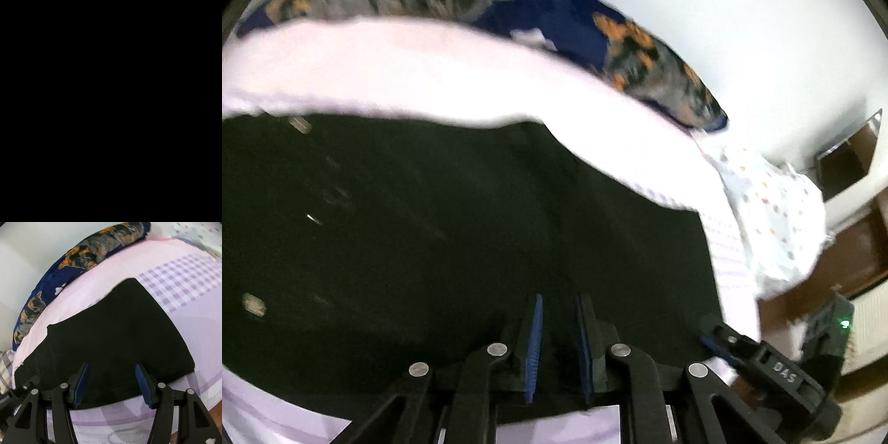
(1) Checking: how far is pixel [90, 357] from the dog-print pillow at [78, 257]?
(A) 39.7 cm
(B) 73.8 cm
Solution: A
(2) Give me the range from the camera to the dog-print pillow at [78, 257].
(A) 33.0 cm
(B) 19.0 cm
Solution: A
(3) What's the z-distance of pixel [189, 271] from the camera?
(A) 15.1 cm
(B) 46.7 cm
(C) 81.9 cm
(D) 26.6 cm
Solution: A
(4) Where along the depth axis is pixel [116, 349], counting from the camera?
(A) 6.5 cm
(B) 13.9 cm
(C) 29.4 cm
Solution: B
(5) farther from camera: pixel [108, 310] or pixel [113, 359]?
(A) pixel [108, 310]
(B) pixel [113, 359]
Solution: A
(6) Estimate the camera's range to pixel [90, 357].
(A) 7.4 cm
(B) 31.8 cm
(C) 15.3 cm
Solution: C
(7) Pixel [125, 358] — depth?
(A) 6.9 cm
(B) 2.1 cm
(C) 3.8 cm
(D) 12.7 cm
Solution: D
